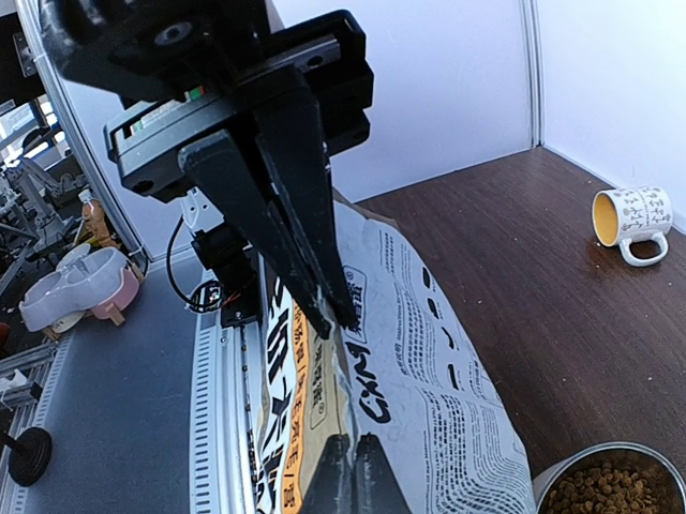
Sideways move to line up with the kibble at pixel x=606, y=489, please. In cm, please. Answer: Best guess: 20.6 centimetres right.
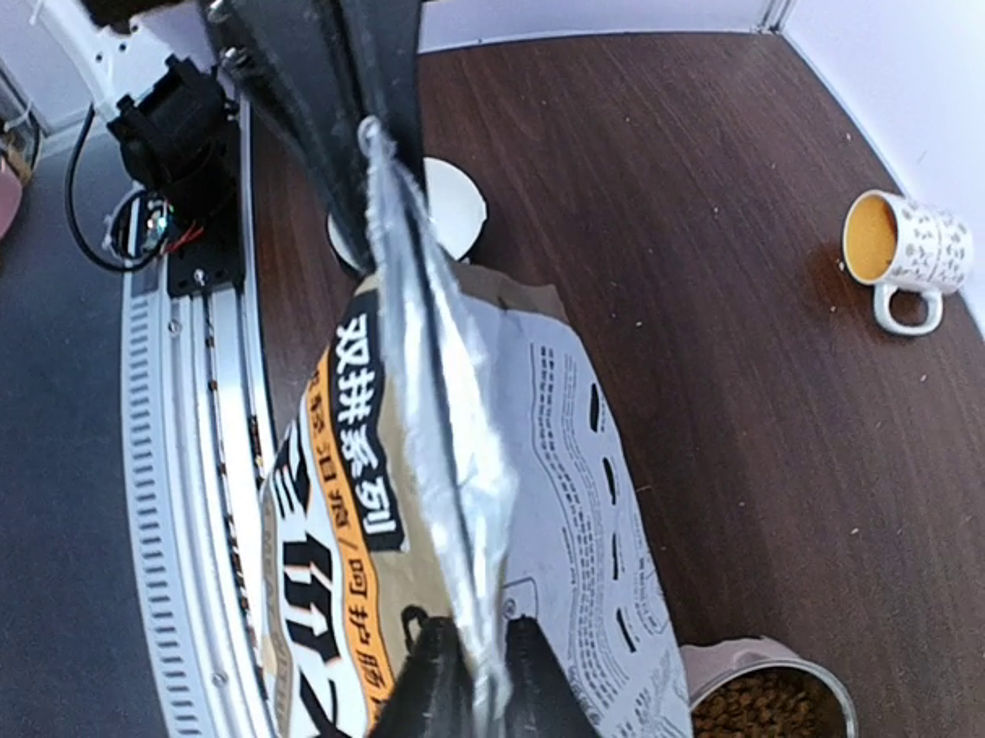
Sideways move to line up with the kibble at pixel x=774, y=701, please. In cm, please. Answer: Best guess: 18.9 centimetres right.
